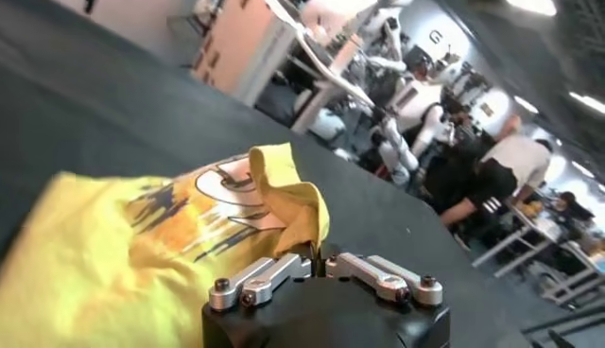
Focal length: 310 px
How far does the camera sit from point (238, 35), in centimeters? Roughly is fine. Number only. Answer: 130
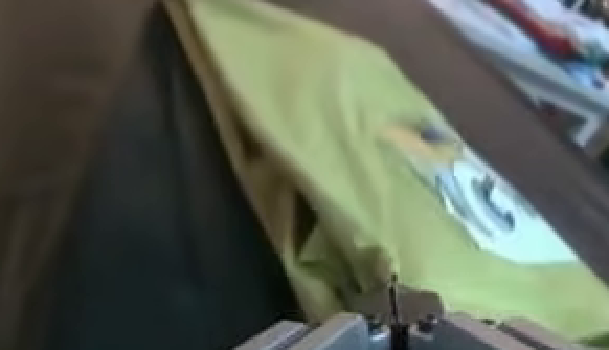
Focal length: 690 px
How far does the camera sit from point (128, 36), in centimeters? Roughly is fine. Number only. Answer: 38
